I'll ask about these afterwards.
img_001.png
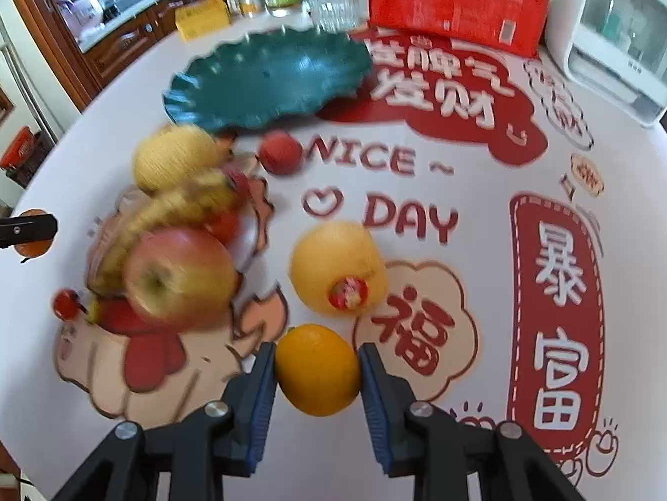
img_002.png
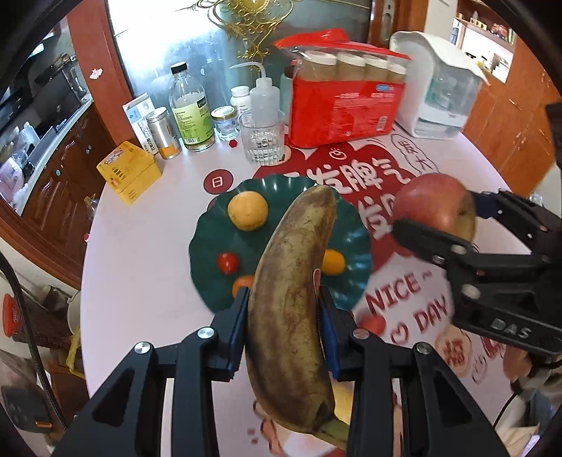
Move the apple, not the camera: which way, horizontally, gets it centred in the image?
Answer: left
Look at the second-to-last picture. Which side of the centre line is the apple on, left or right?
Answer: left
